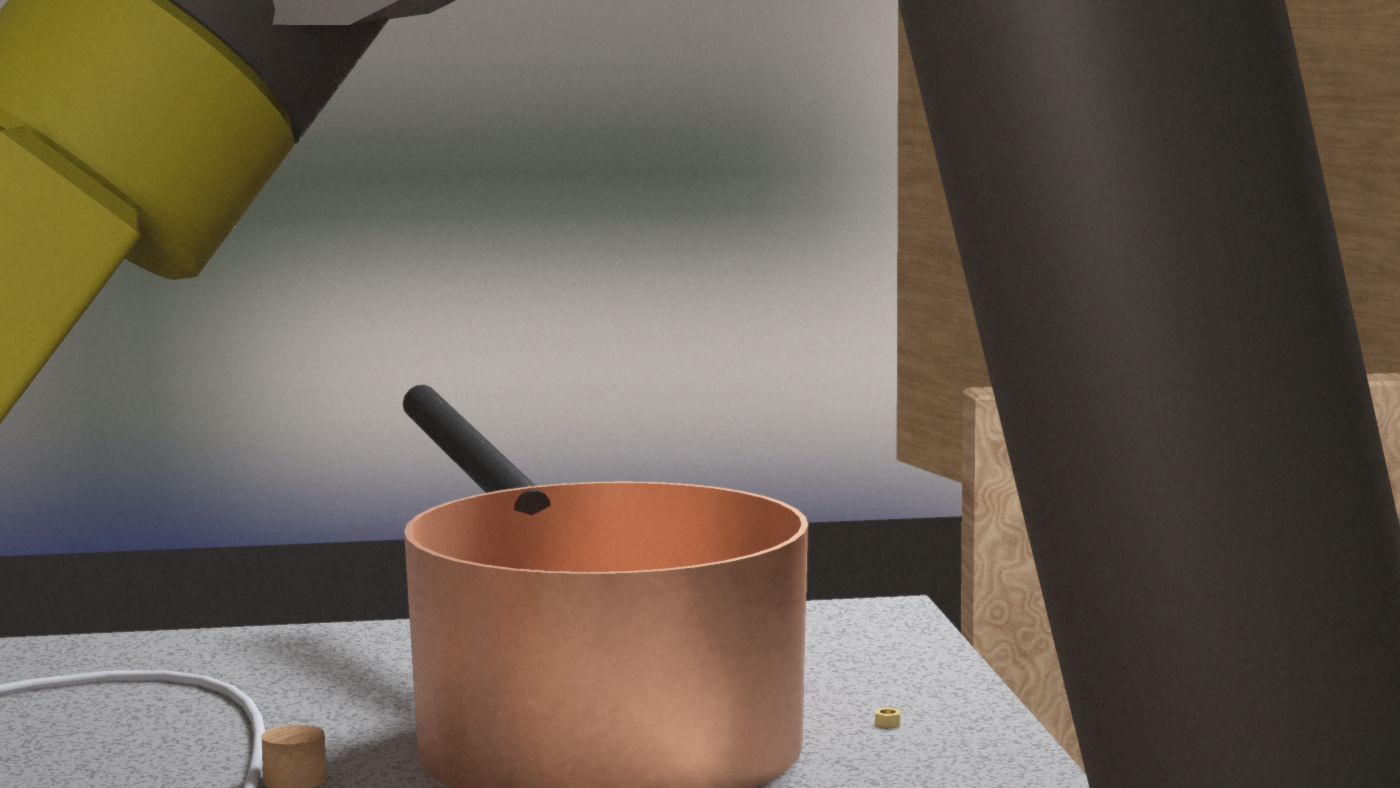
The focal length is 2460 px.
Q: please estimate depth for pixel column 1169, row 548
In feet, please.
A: 1.5 feet.
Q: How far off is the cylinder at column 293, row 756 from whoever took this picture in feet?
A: 3.9 feet.
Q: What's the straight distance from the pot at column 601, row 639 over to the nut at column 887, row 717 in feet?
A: 0.7 feet.
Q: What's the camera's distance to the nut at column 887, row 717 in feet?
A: 4.2 feet.
